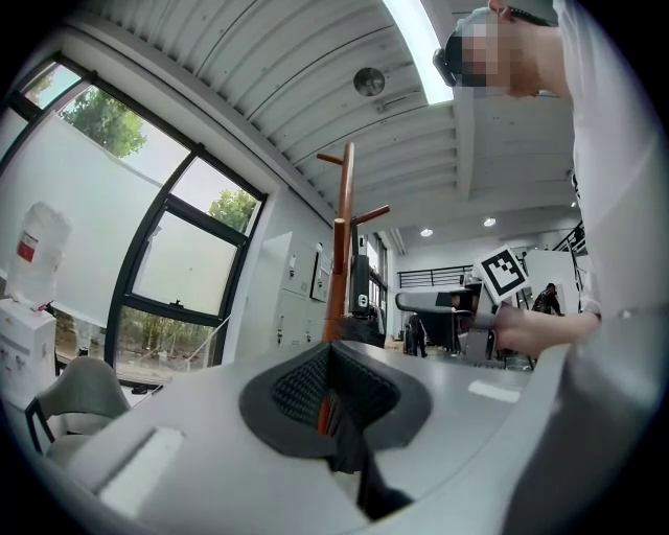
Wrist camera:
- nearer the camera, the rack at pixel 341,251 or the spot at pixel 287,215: the rack at pixel 341,251
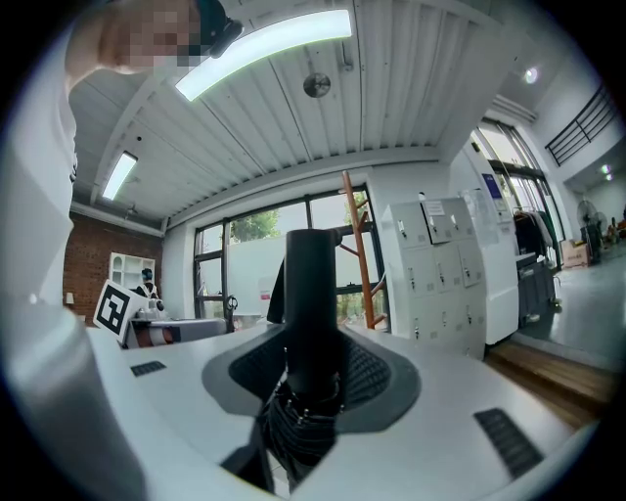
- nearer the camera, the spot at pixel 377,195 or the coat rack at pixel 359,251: the coat rack at pixel 359,251
